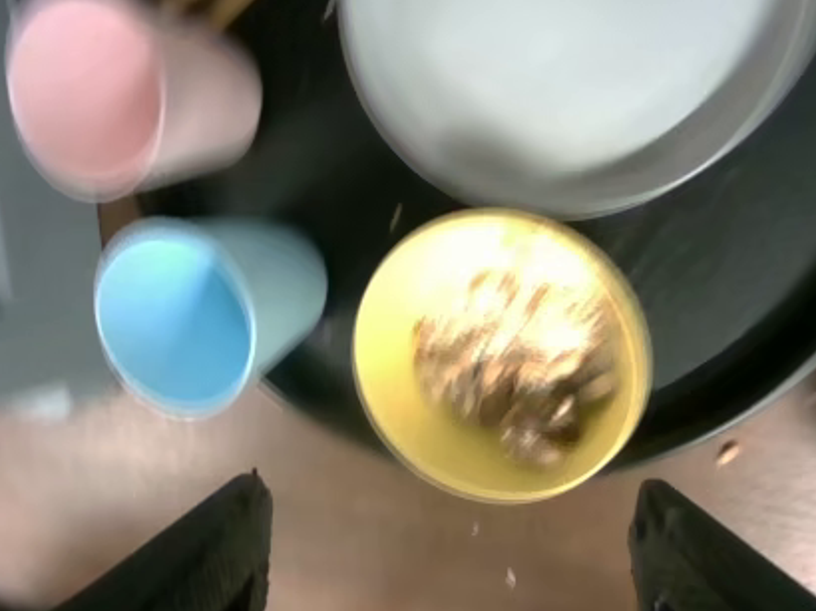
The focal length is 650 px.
1. Can you estimate how wide the yellow bowl actually is? Report lengths in cm. Round it.
Approximately 12 centimeters.
2. what depth is the pink cup @ (136, 92) at
Report lengths in cm. Round it.
Approximately 29 centimeters.
3. what depth is the light-blue cup @ (209, 287) at
Report lengths in cm. Round it.
Approximately 30 centimeters.
